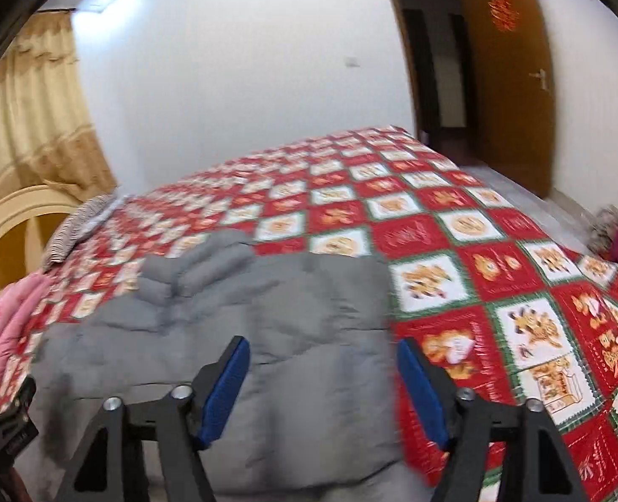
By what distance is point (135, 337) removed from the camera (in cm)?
25.7

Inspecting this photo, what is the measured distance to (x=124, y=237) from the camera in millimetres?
682

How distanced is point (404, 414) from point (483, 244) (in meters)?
0.244

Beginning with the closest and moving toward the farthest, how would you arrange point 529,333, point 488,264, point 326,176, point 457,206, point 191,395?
point 191,395 → point 529,333 → point 488,264 → point 457,206 → point 326,176

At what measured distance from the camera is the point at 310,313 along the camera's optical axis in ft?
0.655

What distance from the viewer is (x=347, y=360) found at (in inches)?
6.77

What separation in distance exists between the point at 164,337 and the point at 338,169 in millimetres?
535

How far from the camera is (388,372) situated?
0.156 meters

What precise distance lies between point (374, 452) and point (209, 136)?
2299mm

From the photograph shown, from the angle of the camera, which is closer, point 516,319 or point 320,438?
point 320,438

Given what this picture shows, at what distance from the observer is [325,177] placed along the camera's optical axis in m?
0.603

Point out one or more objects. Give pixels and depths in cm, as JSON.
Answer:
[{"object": "checked bedspread", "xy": [467, 234], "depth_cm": 30.7}, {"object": "plain grey padded coat", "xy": [244, 318], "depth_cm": 22.6}]

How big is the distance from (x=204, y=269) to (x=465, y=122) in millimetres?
4262

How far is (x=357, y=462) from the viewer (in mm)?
114

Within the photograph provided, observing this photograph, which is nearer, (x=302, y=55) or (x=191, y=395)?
(x=191, y=395)

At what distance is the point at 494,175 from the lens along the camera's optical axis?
6.220 feet

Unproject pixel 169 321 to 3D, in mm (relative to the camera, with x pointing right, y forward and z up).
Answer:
(-178, 287, -85)

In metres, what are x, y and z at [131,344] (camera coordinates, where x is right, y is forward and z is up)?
(-0.217, 0.247, -0.108)
